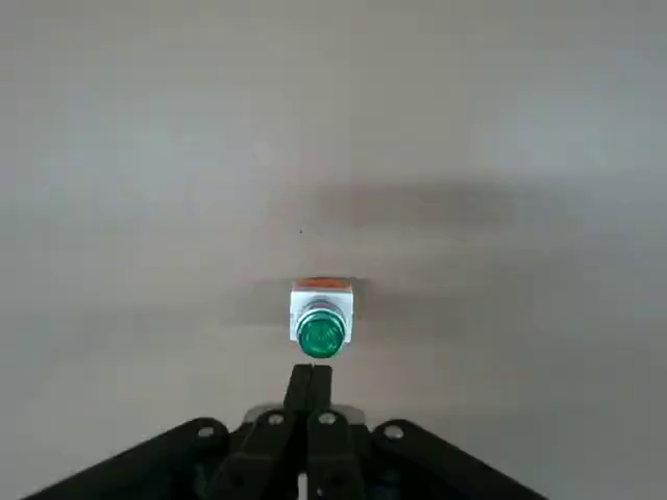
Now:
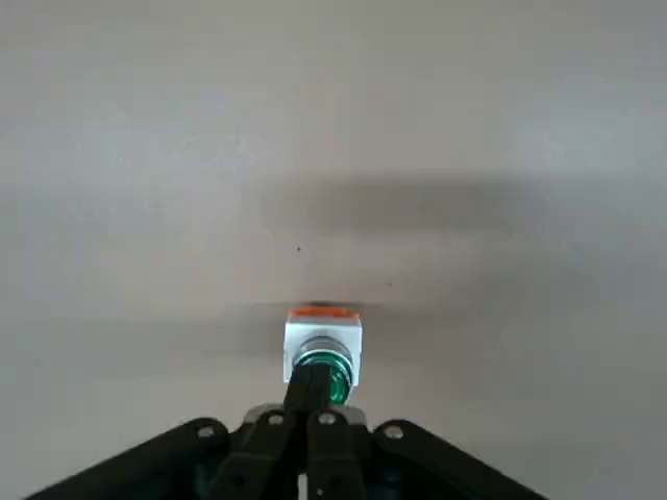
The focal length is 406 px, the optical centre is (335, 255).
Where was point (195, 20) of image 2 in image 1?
[212, 43]
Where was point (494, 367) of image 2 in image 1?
[468, 331]
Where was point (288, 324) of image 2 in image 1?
[293, 292]
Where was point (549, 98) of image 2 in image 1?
[508, 102]
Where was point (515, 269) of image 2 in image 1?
[483, 246]
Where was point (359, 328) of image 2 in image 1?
[351, 294]
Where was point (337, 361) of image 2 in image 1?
[332, 319]
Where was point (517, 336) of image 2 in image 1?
[487, 304]
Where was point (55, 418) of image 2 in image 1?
[97, 379]
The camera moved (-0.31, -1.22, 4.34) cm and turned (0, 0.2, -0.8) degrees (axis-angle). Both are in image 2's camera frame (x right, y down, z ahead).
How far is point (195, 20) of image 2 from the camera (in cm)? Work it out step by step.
Match in image 1: (212, 43)
Lens distortion: small
Without the rotation = (212, 43) rotated by (0, -0.2, 0.8) degrees = (213, 41)
Shift in y = 41 - 20 = 21 px
Pixels from centre = 41 - 255 = -214 px
Depth = (focal length * move down - pixels from centre * move ahead) / shift = (406 * (-1.22) - (-214) * 4.34) / 21 = (-495.32 - (-928.76)) / 21 = 433.44 / 21 = 20.6 cm
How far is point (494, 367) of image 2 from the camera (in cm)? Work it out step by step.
Match in image 1: (468, 331)
Lens distortion: small
Without the rotation = (468, 331) rotated by (0, -0.2, 0.8) degrees = (465, 333)
Shift in y = 333 - 367 = -34 px
Pixels from centre = 333 - 255 = 78 px
Depth = (focal length * move down - pixels from centre * move ahead) / shift = (406 * (-1.22) - 78 * 4.34) / (-34) = (-495.32 - 338.52) / (-34) = -833.84 / (-34) = 24.5 cm
